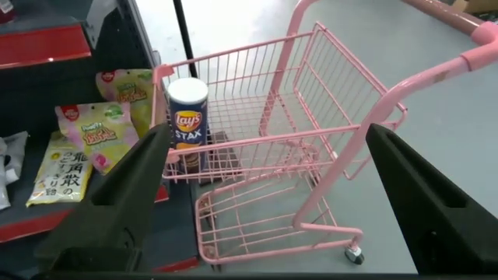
<question>With the gripper opened to 0.028 m, will the white lid located at <187, 89> fit between the fingers?
A. Yes B. No</question>
<answer>B.</answer>
